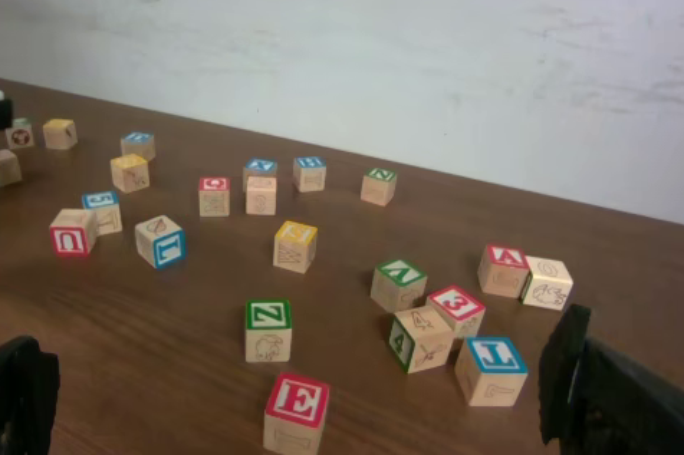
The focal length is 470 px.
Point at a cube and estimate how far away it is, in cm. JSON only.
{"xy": [492, 373], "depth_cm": 28.3}
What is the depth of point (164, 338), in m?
0.336
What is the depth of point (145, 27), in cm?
71.4
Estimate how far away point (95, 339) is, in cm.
32.9
